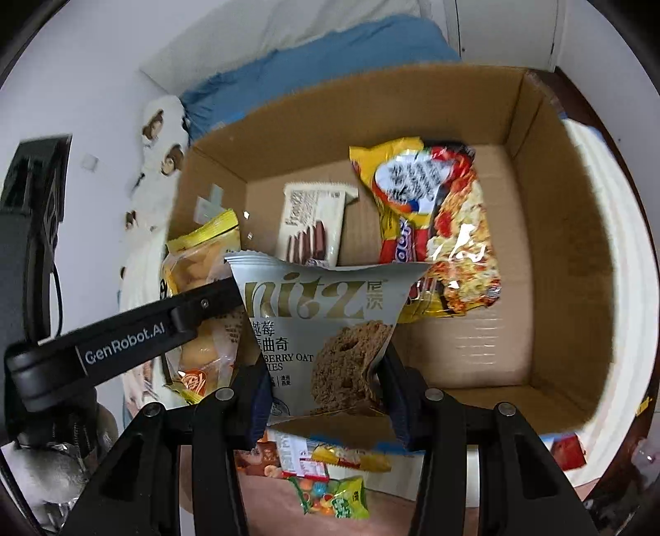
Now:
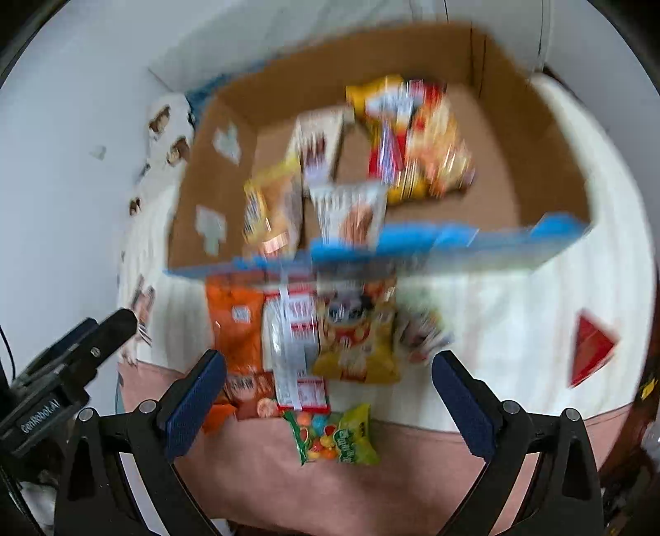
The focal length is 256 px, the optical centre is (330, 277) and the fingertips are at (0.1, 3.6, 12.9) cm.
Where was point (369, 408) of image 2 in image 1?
[362, 482]
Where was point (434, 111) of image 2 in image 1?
[463, 201]
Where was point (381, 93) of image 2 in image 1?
[395, 165]
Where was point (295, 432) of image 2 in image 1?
[298, 492]
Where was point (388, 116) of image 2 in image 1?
[404, 202]
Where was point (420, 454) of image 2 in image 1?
[404, 513]
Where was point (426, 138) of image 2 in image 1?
[451, 241]
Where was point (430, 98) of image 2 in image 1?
[458, 180]
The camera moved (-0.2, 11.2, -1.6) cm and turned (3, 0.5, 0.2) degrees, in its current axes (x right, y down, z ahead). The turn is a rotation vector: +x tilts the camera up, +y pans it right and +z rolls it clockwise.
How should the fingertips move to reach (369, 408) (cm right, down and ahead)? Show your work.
Same point in image 1: (362, 482)
Lens distortion: too large to triangulate
Estimated depth: about 21.2 cm
Right of the camera: about 3.6 cm
Down from the camera: about 12.1 cm
Offset = (right, down, depth) - fingertips = (3.6, 12.1, 21.2) - (0.1, 3.6, 12.9) = (3.5, 8.5, 8.3) cm
Between the fingers? no
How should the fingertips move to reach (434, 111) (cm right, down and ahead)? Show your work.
Same point in image 1: (463, 201)
Lens distortion: too large to triangulate
Estimated depth: about 18.1 cm
Right of the camera: about 9.5 cm
Down from the camera: about -15.2 cm
Offset = (right, down, depth) - fingertips = (9.5, -15.2, 18.1) - (0.1, 3.6, 12.9) = (9.4, -18.8, 5.2) cm
Between the fingers? no
